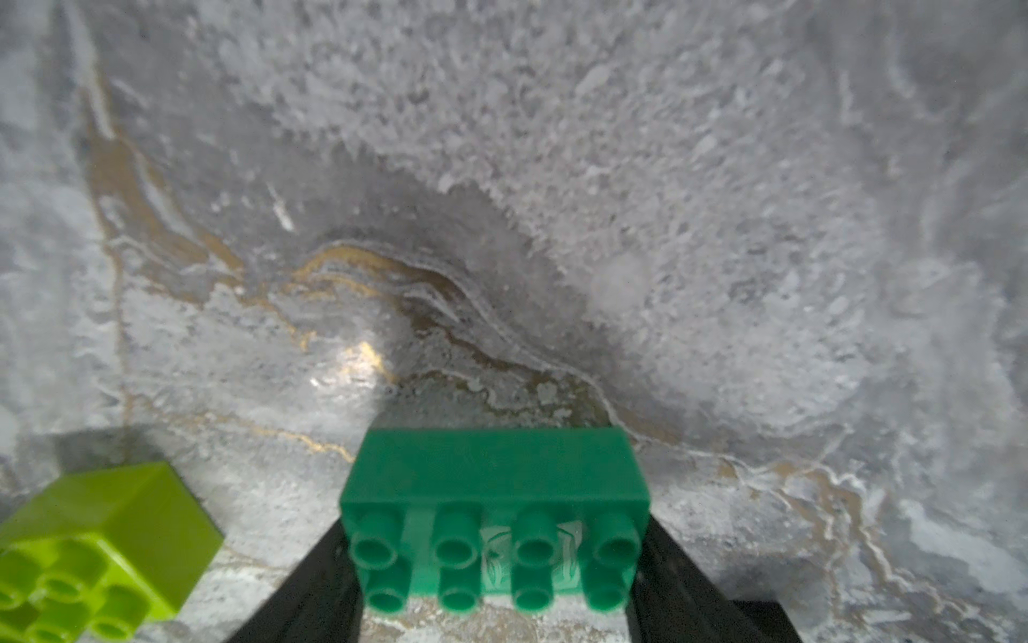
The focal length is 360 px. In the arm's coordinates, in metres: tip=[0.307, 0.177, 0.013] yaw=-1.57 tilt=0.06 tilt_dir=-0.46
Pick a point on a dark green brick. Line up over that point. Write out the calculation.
Dark green brick: at (494, 472)
Going straight down, the gripper lands at: (500, 519)
Error right in the picture ≈ -0.002 m
Error up in the picture ≈ 0.026 m
Picture right, in the arm's axes = (cos(yaw), sin(yaw)) = (cos(-1.57), sin(-1.57)) = (0.001, -1.000)
Picture up, in the arm's axes = (-sin(yaw), cos(yaw)) = (1.000, 0.001)
Move = error right · picture right + error up · picture up = -0.002 · (0.001, -1.000) + 0.026 · (1.000, 0.001) = (0.026, 0.002) m
Goal = tip + move = (0.307, 0.177) + (0.026, 0.002) = (0.333, 0.179) m
Distance to move = √(0.026² + 0.002²) = 0.026 m
Lined up to begin with (within 0.02 m)? 0.026 ≥ 0.02, so no
